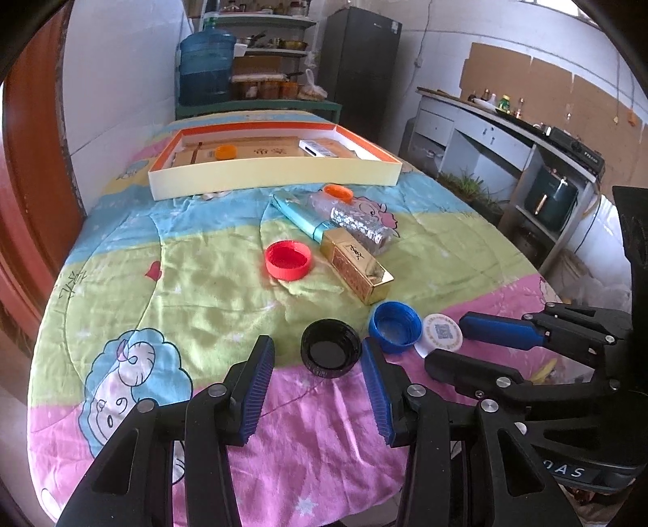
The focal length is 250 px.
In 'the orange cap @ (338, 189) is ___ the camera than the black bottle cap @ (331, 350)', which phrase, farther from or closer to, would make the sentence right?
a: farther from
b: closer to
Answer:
a
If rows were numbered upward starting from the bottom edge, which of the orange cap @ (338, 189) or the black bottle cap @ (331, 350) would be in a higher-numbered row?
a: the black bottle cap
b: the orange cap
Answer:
b
